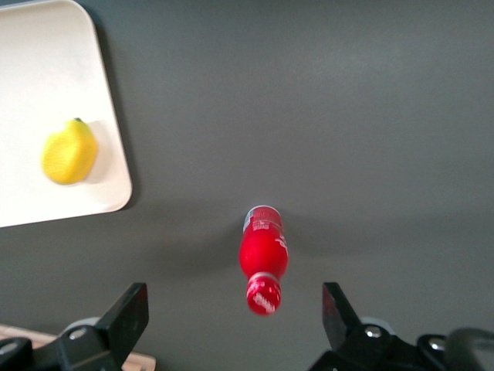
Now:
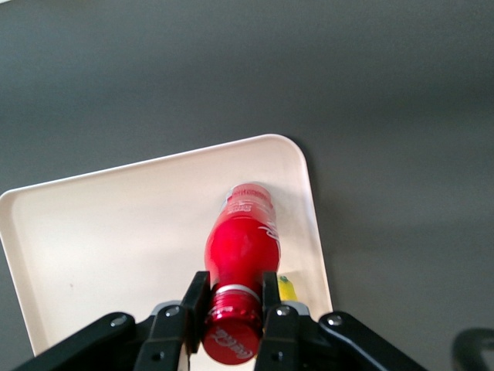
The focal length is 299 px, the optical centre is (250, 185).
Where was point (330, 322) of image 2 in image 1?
on the gripper
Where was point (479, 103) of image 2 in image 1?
out of view
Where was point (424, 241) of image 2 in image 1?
[186, 95]
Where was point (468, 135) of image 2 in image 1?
[213, 10]
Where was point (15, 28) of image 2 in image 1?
out of view
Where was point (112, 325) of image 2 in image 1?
on the gripper
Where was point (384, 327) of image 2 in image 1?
[160, 165]
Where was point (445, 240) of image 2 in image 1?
[201, 94]
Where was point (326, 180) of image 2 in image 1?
[110, 42]
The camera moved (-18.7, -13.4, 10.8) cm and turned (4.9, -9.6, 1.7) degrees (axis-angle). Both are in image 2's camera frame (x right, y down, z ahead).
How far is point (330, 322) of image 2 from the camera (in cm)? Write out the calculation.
Match in image 1: it moves with the camera, so can't triangulate
Depth ≈ 10.0 cm
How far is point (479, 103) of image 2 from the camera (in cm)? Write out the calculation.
Match in image 1: out of view, so can't triangulate
Depth ≈ 26.4 cm
